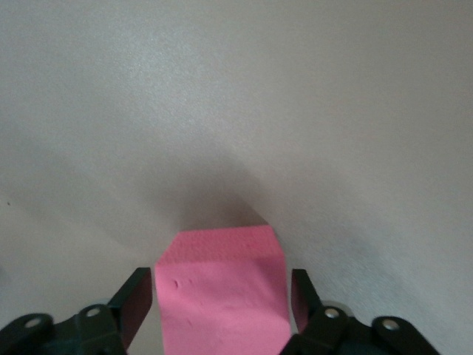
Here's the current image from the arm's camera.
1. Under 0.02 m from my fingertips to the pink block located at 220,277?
no
